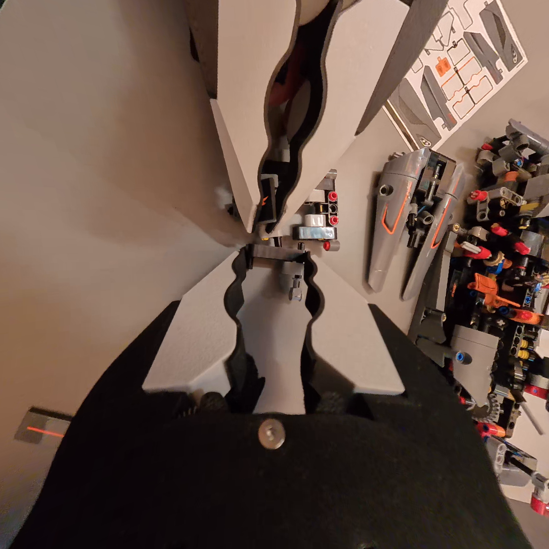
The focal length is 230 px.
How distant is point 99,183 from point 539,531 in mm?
499

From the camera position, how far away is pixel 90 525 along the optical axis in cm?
3.8

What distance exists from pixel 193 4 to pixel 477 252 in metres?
0.216

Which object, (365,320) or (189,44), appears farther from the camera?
(189,44)

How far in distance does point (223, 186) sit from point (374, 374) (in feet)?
0.450

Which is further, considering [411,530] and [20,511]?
[20,511]

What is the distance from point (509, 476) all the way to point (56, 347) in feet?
1.074

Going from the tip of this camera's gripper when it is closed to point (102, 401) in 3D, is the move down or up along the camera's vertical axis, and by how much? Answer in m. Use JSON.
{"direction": "down", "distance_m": 0.047}

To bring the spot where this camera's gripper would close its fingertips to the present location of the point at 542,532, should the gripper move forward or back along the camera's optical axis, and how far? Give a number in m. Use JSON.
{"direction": "forward", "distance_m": 0.084}

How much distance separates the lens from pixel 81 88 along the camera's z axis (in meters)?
0.131

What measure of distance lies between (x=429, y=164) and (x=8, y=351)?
28.6cm

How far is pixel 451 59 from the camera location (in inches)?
7.61

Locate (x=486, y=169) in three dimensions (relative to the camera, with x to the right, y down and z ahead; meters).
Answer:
(0.185, -0.091, 0.200)

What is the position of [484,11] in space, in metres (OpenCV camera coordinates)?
(0.183, -0.228, 0.200)

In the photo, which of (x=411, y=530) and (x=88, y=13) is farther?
(x=88, y=13)

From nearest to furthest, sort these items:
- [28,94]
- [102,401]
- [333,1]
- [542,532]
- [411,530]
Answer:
1. [411,530]
2. [102,401]
3. [333,1]
4. [28,94]
5. [542,532]

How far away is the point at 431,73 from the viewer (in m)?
0.188

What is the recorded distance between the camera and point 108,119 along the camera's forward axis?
135mm

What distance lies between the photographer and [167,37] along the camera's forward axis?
0.142 meters

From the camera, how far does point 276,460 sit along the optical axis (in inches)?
1.79

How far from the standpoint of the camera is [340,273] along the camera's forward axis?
0.175 metres

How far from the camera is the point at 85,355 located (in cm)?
13.5

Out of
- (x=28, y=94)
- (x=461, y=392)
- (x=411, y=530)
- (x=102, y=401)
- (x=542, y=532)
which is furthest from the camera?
(x=542, y=532)

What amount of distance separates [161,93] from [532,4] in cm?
34.6

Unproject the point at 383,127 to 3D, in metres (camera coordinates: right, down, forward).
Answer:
(0.086, -0.115, 0.180)

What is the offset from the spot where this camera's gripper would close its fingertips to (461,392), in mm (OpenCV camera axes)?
(142, 105, 24)

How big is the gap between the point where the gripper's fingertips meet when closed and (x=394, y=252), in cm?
9.3
